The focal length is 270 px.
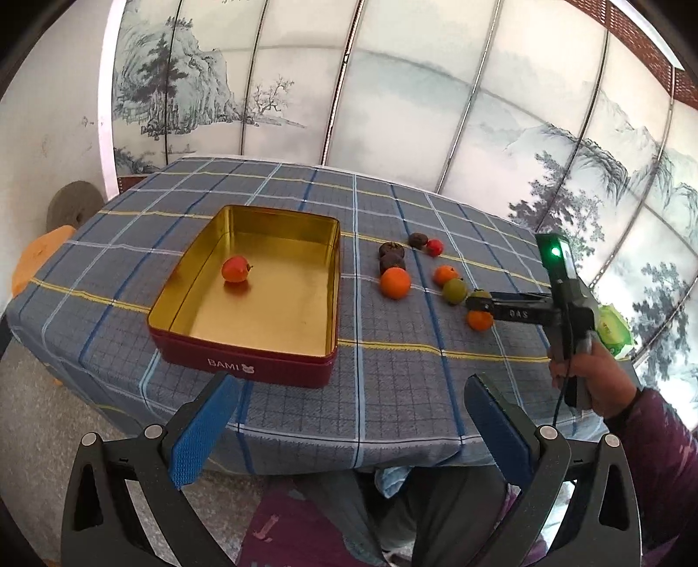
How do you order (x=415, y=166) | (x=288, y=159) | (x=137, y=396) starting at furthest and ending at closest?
(x=288, y=159), (x=415, y=166), (x=137, y=396)

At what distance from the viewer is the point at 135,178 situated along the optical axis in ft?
3.934

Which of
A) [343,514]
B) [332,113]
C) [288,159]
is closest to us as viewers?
[343,514]

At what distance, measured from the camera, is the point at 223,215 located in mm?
351

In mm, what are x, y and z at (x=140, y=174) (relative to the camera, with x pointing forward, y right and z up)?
(1185, -1281, 691)

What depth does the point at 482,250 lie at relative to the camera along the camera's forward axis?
20.80 inches

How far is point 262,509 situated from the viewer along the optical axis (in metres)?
0.232

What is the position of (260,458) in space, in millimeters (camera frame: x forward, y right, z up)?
(203, -83, -164)

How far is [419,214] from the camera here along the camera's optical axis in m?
0.585

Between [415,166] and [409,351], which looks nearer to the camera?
[409,351]

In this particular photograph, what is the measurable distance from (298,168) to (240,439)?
64.5cm

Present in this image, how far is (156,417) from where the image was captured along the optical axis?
19.1 centimetres

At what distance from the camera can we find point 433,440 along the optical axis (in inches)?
8.22

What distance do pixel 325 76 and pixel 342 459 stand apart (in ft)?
3.707

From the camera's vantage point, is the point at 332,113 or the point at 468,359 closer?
the point at 468,359

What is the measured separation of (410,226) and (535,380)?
36.8cm

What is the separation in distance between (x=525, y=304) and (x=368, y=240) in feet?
0.885

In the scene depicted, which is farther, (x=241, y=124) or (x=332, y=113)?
(x=241, y=124)

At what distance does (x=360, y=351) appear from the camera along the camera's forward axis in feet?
0.903

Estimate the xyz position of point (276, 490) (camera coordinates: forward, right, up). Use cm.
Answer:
(25.5, -9.3, -25.9)

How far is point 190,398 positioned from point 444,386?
252mm

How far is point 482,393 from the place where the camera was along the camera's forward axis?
8.6 centimetres

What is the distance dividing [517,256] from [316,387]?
58.2cm
